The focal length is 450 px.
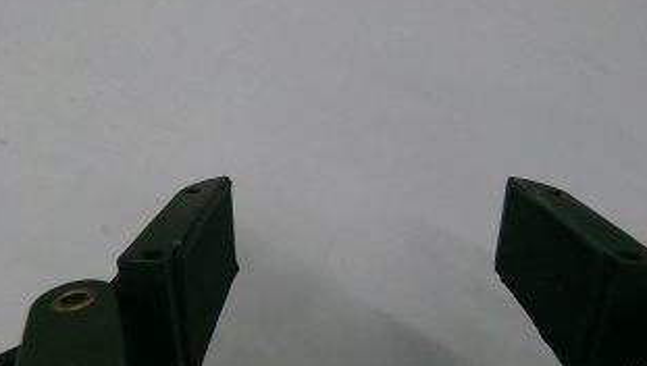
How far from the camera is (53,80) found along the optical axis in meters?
0.170

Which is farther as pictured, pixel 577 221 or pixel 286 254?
pixel 286 254

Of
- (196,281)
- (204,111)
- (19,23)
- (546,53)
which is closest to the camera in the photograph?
(196,281)

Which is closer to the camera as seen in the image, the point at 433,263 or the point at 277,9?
the point at 433,263

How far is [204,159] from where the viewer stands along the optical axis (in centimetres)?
15.1

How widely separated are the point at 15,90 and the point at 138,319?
0.451 ft

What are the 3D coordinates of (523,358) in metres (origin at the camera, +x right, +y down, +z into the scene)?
(0.052, 0.046, 0.116)

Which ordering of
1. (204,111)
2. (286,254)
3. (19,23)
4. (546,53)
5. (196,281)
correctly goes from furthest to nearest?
(546,53)
(19,23)
(204,111)
(286,254)
(196,281)

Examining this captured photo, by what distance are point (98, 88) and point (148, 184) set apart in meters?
0.053

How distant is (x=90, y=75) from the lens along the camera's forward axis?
0.569 ft

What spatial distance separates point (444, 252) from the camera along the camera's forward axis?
0.445 ft

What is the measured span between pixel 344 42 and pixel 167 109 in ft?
0.278

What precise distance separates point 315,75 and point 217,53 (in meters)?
0.042

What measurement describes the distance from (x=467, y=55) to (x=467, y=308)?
5.02 inches

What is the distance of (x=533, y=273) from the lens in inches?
3.47

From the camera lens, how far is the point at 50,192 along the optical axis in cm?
13.7

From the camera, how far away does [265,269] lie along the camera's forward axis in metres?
0.126

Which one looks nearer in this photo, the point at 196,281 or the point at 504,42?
the point at 196,281

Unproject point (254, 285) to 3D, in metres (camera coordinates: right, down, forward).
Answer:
(-0.019, 0.028, 0.123)

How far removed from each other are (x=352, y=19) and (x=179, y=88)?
0.092 m

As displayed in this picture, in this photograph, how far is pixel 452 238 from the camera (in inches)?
5.49

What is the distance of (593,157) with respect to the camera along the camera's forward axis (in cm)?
17.0

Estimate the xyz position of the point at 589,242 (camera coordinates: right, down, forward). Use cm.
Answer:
(4.3, 1.0, 7.2)
